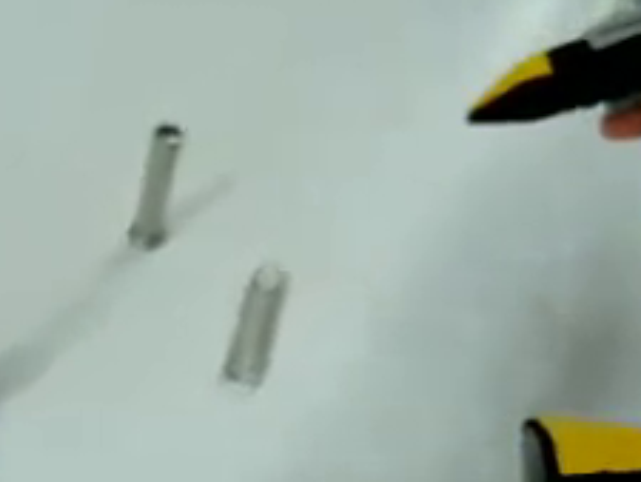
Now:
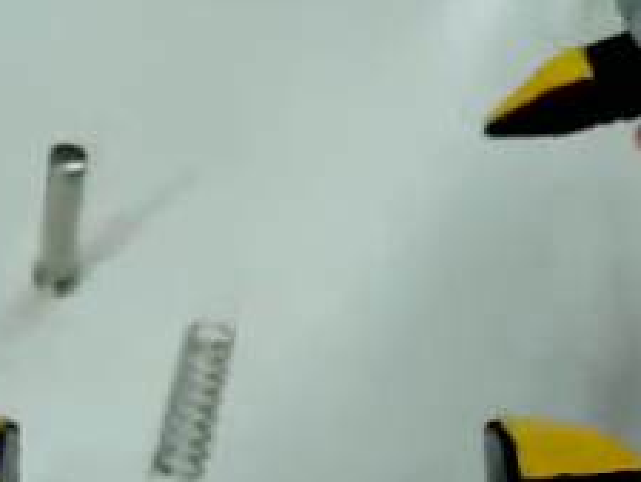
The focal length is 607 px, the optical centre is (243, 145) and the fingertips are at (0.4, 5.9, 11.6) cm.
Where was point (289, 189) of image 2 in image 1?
[332, 175]
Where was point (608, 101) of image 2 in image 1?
[568, 92]
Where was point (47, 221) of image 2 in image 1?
[145, 187]
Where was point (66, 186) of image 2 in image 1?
[166, 157]
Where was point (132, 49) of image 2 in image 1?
[197, 61]
